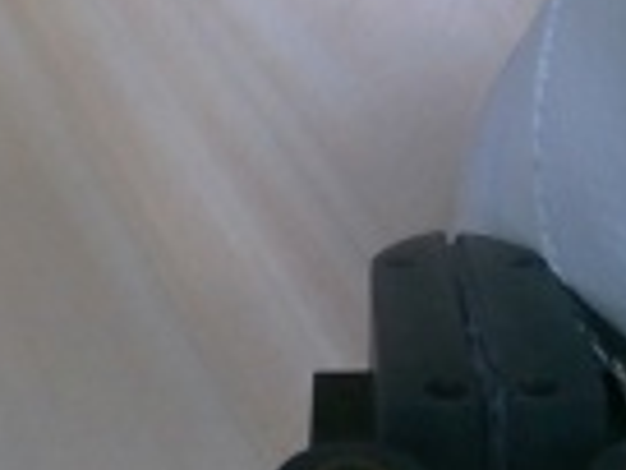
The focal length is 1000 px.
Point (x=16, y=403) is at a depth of 7 inches.
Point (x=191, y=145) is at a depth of 7 inches.
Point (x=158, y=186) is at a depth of 7 inches.
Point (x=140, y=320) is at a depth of 7 inches.
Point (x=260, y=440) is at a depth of 7 inches.
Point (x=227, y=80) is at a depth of 7 inches.
